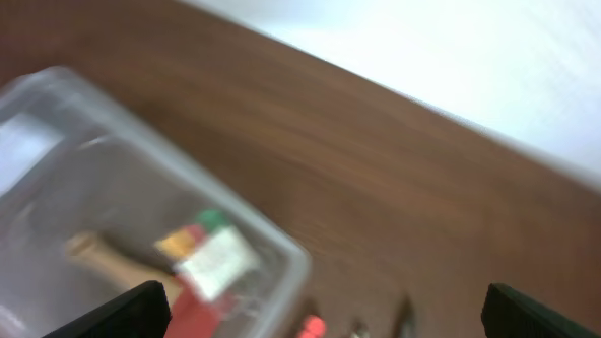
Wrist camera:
How far are the gripper fingertips from the tan tool handle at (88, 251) (centimetres)? Answer in a sentence.
The separation between the fingertips and the tan tool handle measures 37.3 centimetres.
